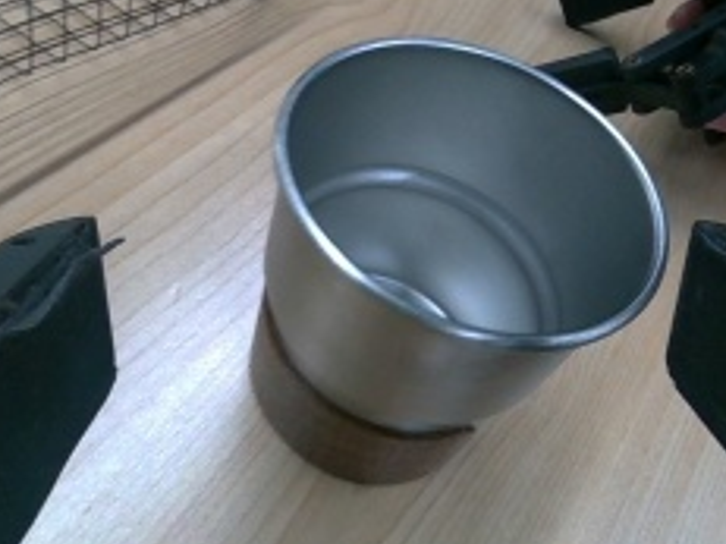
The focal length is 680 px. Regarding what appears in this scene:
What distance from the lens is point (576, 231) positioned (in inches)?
6.45

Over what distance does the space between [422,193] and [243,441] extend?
81 mm

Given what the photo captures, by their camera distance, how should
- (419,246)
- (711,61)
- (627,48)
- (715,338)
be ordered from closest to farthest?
1. (715,338)
2. (419,246)
3. (711,61)
4. (627,48)

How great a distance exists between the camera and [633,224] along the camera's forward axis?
0.479ft

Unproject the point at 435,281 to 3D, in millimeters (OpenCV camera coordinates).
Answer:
(20, 3, 193)

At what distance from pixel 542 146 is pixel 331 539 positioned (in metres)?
0.108

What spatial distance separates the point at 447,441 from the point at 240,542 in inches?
2.16

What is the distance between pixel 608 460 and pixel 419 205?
0.092 metres

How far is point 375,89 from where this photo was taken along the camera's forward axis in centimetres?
15.8

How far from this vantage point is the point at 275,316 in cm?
14.8

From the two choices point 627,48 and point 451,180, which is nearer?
point 451,180

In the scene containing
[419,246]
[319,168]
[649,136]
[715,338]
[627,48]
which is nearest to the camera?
[715,338]

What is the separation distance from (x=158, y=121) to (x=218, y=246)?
0.056 metres

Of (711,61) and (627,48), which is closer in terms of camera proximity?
(711,61)

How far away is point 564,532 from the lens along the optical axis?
7.18 inches

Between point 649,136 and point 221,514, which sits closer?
point 221,514

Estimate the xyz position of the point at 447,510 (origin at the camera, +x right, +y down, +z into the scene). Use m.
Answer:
(0.022, 0.062, 0.178)

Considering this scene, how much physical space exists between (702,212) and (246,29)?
0.196 metres

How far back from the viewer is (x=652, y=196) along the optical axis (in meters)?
0.143

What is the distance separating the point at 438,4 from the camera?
313 mm

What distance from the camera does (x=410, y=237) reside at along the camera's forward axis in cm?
19.0

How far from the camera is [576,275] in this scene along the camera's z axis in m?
0.163

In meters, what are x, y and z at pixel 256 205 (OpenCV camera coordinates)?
(-0.035, -0.021, 0.220)
